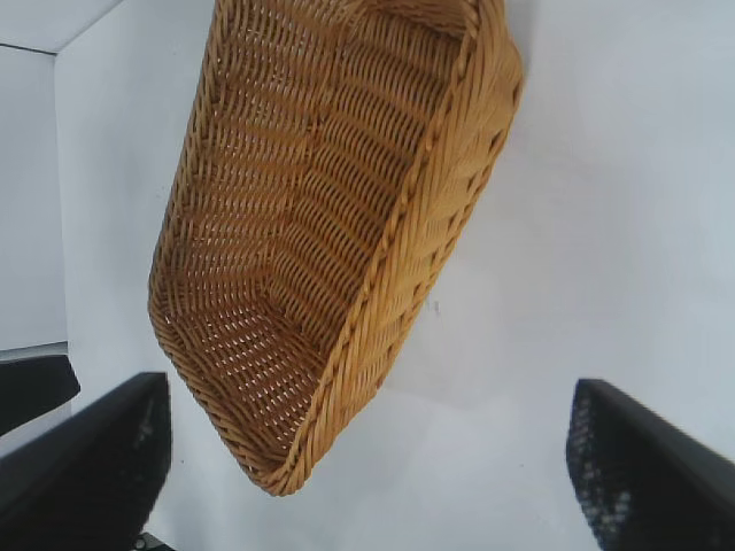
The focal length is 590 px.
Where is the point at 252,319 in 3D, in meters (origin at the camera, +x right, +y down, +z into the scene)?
(-0.084, 0.033, 0.404)

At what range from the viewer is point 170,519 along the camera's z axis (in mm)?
543

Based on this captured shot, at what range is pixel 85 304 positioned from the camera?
0.648 meters

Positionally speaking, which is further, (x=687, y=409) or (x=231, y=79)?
(x=231, y=79)

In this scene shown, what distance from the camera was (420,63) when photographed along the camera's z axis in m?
0.321

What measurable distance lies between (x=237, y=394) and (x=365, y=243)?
117 mm

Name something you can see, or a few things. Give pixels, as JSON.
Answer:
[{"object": "basket", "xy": [448, 218]}]

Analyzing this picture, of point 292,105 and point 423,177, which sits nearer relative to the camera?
point 423,177

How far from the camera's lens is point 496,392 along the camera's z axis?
298 mm

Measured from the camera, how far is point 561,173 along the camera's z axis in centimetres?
26.9

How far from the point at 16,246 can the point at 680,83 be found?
28.36 inches

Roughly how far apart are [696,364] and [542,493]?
0.097 meters

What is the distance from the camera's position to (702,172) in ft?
0.761

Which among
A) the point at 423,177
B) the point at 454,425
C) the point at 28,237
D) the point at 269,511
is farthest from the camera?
the point at 28,237

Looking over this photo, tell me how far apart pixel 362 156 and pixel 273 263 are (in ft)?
0.354

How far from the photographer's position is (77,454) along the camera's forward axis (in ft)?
0.281

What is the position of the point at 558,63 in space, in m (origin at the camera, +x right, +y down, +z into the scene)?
(0.085, -0.096, 0.268)

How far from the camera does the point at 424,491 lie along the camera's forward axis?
33.4 cm
